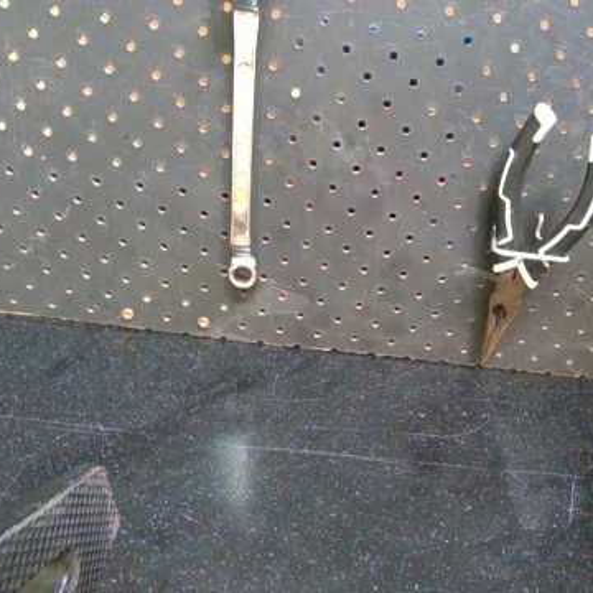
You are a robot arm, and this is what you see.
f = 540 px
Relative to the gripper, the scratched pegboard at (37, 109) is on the left.
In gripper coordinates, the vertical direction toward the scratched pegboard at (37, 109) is up.
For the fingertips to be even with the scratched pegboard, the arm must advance 245 millimetres.
